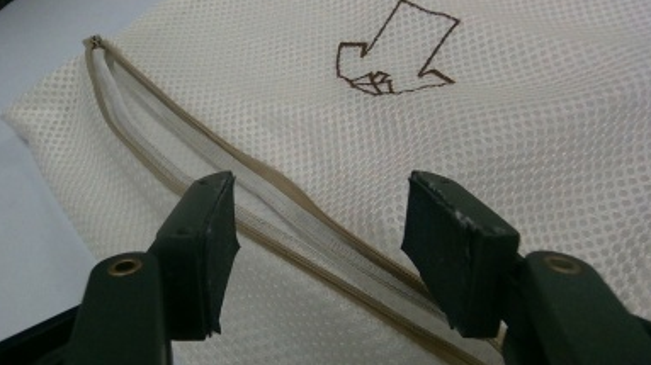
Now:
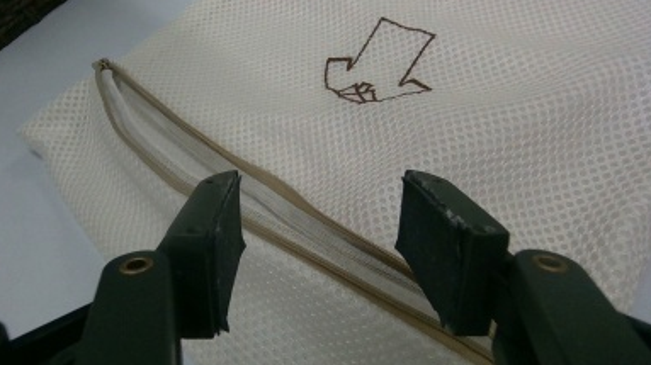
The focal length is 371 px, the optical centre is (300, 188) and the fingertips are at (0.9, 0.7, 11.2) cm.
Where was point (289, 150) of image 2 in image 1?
[296, 144]
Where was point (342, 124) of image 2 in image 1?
[355, 118]
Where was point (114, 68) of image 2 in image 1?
[107, 47]
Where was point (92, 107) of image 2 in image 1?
[82, 90]
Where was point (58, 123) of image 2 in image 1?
[46, 106]
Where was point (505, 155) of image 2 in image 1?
[536, 161]
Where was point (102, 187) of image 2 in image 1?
[93, 179]
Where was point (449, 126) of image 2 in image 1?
[475, 126]
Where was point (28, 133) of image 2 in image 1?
[13, 116]
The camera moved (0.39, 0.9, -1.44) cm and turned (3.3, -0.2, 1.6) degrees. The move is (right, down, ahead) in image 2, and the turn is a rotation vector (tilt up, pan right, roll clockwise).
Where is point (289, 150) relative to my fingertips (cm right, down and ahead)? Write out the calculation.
Match in image 1: (296, 144)
Lens distortion: small
With the camera's turn undone = (296, 144) rotated by (-3.3, 0.2, -1.6) degrees = (296, 166)
Parallax in y = 166 - 150 = 16 px
Pixels from centre = 166 - 188 = -22 px
Depth = (focal length × move down - pixels from centre × move ahead) / parallax = (371 × 0.9 - (-22) × (-1.44)) / 16 = (333.9 - 31.68) / 16 = 302.22 / 16 = 18.9 cm
Right of the camera = (x - centre x) × depth / focal length = (289 - 300) × 18.9 / 371 = -0.6 cm
Down from the camera = (y - centre y) × depth / focal length = (150 - 188) × 18.9 / 371 = -1.9 cm
Offset = (right, down, depth) - fingertips = (-0.6, -1.9, 18.9) - (0.9, 0.7, 11.2) = (-1.5, -2.6, 7.7) cm
Between the fingers? no
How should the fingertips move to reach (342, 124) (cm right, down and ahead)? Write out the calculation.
Match in image 1: (355, 118)
Lens distortion: small
With the camera's turn undone = (355, 118) rotated by (-3.3, 0.2, -1.6) degrees = (354, 138)
Parallax in y = 138 - 124 = 14 px
Pixels from centre = 138 - 188 = -50 px
Depth = (focal length × move down - pixels from centre × move ahead) / parallax = (371 × 0.9 - (-50) × (-1.44)) / 14 = (333.9 - 72) / 14 = 261.9 / 14 = 18.7 cm
Right of the camera = (x - centre x) × depth / focal length = (342 - 300) × 18.7 / 371 = 2.1 cm
Down from the camera = (y - centre y) × depth / focal length = (124 - 188) × 18.7 / 371 = -3.2 cm
Offset = (right, down, depth) - fingertips = (2.1, -3.2, 18.7) - (0.9, 0.7, 11.2) = (1.2, -3.9, 7.5) cm
Between the fingers? no
